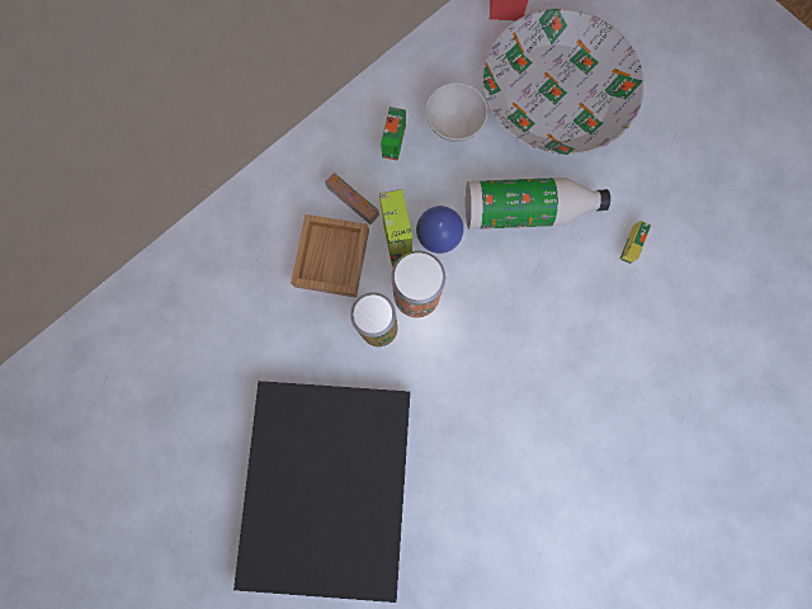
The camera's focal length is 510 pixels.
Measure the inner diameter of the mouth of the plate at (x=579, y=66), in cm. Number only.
23.3
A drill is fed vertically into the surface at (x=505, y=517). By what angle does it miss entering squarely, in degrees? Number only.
0
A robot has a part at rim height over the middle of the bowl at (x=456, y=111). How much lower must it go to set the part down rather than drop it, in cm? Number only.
4.3
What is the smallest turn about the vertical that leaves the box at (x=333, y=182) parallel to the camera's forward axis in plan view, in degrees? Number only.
48
